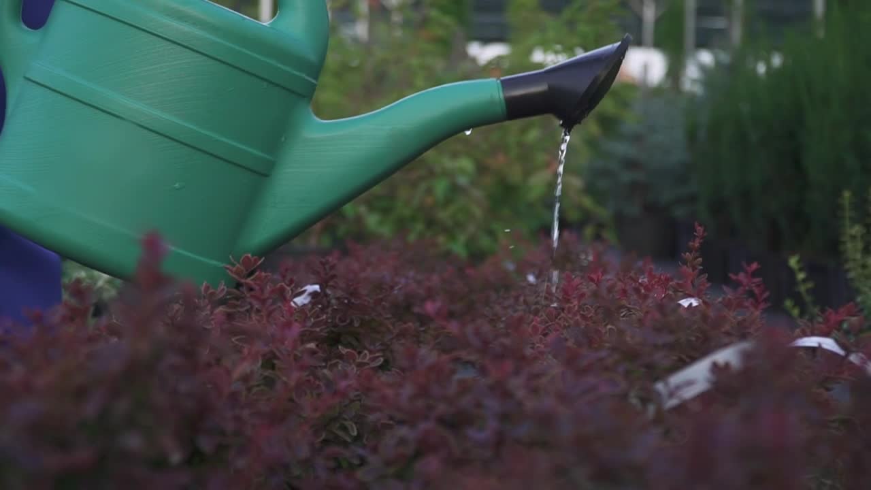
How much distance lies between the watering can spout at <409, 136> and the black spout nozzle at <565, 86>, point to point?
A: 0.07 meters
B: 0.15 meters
B
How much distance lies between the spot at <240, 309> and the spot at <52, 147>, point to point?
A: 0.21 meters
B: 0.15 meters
A
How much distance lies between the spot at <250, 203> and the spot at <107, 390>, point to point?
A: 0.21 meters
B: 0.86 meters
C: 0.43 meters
C
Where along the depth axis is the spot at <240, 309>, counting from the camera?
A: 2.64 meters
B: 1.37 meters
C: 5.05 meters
B
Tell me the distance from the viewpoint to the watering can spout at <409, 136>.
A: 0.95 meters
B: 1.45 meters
B
